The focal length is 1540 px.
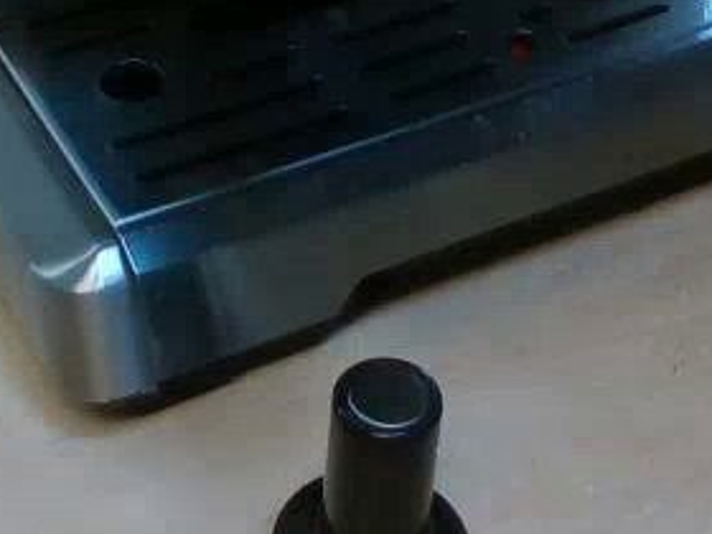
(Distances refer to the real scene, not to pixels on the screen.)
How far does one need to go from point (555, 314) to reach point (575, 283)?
1.5 cm

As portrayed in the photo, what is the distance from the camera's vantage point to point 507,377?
1.441 ft

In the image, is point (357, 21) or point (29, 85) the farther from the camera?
point (357, 21)

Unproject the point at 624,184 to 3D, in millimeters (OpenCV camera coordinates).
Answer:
(85, -26, 505)

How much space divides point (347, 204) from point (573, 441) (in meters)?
0.089

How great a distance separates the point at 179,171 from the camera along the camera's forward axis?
0.410 metres

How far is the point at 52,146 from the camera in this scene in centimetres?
41.7

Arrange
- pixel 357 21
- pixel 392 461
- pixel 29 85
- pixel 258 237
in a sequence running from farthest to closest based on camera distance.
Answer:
pixel 357 21 > pixel 29 85 > pixel 258 237 > pixel 392 461

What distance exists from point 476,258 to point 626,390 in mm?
64

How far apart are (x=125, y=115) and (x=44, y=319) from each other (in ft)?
0.213

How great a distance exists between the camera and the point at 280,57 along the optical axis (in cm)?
45.0

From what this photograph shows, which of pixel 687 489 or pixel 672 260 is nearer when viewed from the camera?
pixel 687 489

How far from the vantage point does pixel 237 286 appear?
404 millimetres

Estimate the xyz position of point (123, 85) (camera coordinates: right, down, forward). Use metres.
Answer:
(-0.067, -0.052, 0.440)

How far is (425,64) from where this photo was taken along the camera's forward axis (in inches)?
17.69

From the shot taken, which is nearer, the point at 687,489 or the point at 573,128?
the point at 687,489

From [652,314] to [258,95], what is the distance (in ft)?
0.433

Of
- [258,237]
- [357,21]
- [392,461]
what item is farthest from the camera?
[357,21]

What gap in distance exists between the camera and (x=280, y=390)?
430 millimetres

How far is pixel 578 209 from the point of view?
492 millimetres

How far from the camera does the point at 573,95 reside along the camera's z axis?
1.462 ft

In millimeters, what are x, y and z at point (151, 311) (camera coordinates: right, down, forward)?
(-53, 11, 393)

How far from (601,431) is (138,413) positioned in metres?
0.127
